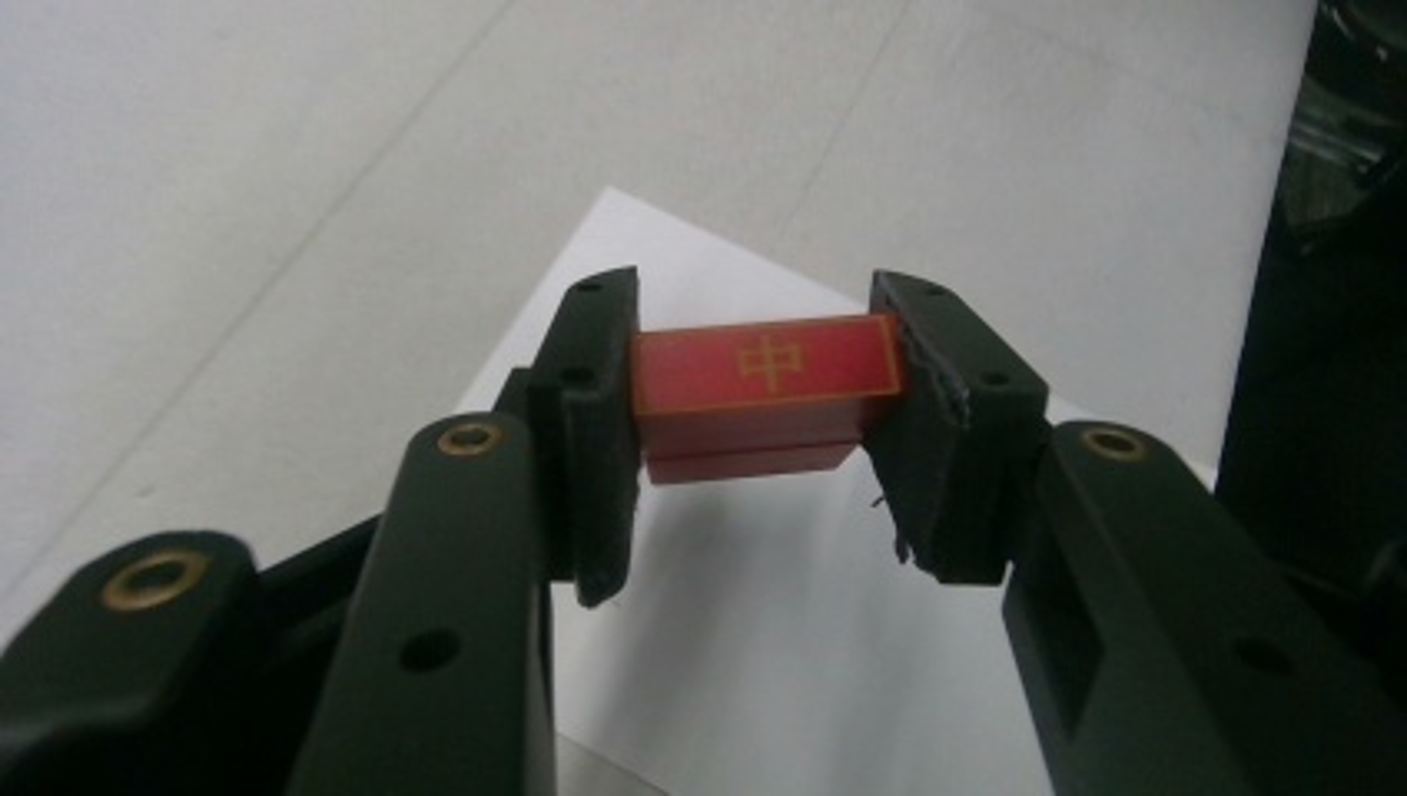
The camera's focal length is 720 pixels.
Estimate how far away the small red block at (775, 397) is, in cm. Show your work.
Physical size ≈ 3.0 cm
Opposite edges: (636, 409), (904, 387)
Apparent size = √((904 − 636)² + (409 − 387)²) = 269 px
Distance = focal length × physical size / apparent size = 720 × 3.0 / 269 = 8.0 cm
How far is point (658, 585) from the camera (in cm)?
13.7
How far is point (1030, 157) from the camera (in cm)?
18.3
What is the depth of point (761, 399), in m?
0.077
